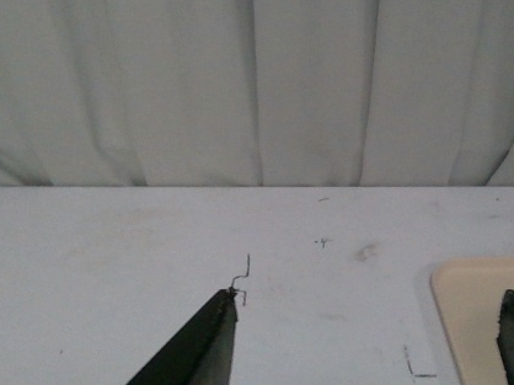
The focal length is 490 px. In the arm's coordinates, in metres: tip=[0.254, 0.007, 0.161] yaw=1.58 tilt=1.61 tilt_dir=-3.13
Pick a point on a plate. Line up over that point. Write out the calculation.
Plate: pixel (474, 347)
Spot straight below the gripper: below the picture
Gap right in the picture ≈ 0.129 m
Gap up in the picture ≈ 0.211 m
Picture right, in the arm's axes = (cos(yaw), sin(yaw)) = (cos(1.58), sin(1.58)) = (-0.009, 1.000)
Picture up, in the arm's axes = (-sin(yaw), cos(yaw)) = (-1.000, -0.009)
Move = gap right · picture right + gap up · picture up = 0.129 · (-0.009, 1.000) + 0.211 · (-1.000, -0.009) = (-0.212, 0.127) m
Target = tip + move = (0.254, 0.007) + (-0.212, 0.127) = (0.042, 0.134) m
Distance to move = √((-0.212)² + 0.127²) = 0.247 m
Lined up before moving (within 0.02 m)? 0.247 ≥ 0.02, so no
